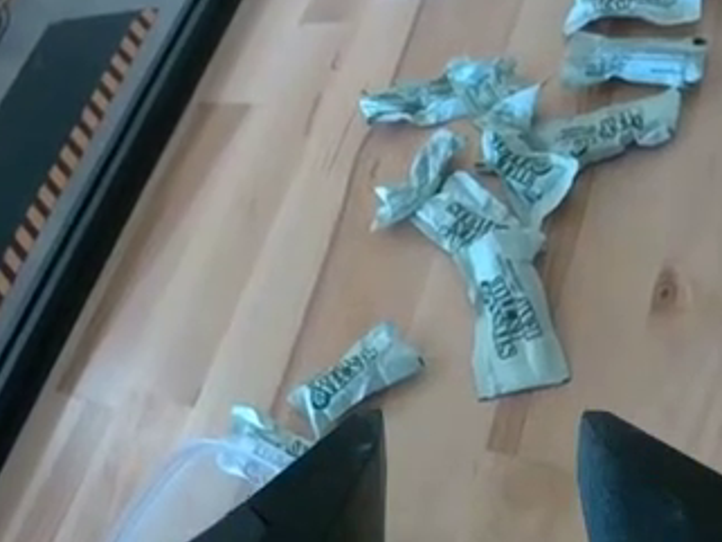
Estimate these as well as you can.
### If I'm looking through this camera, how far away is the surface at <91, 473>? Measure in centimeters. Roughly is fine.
About 32 cm

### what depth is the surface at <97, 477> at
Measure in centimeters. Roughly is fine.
About 32 cm

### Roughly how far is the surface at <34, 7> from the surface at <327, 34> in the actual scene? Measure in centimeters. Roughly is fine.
About 255 cm

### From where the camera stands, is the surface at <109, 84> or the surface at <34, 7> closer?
The surface at <109, 84>

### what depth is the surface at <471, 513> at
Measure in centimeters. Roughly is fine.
About 24 cm

